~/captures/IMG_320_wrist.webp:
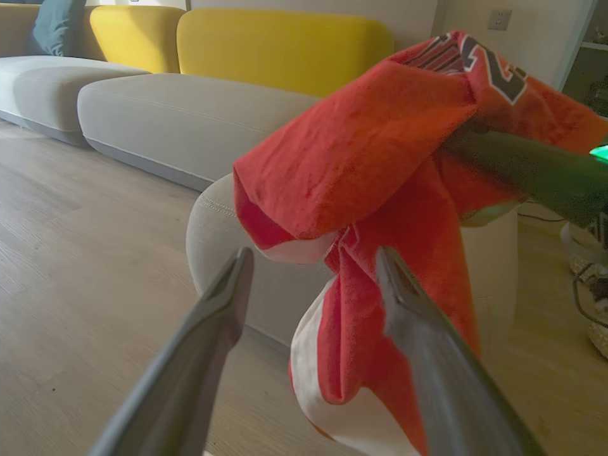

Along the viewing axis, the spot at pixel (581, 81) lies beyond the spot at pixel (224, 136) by 17.8 cm.
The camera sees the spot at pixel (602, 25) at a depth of 110.4 cm.
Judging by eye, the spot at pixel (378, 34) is 118.5 cm from the camera.
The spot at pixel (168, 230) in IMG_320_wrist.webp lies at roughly 106.1 cm from the camera.
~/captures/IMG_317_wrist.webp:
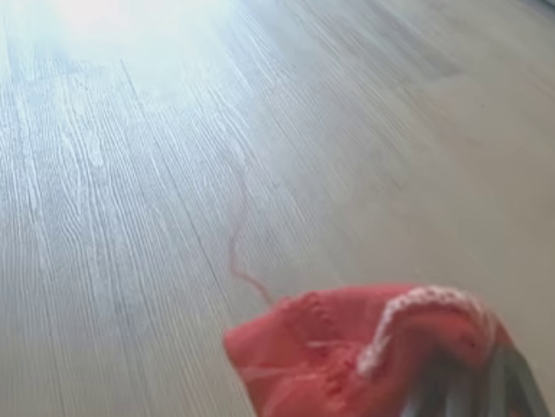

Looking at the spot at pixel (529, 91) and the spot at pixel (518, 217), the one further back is the spot at pixel (529, 91).
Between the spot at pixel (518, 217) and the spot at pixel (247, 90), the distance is 57.3 cm.
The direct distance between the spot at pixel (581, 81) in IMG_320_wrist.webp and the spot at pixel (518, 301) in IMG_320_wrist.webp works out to 104.9 cm.
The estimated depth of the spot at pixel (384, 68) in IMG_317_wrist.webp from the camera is 131.6 cm.
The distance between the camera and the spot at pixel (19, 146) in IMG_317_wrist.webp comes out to 124.6 cm.
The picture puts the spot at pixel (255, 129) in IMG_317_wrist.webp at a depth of 119.6 cm.
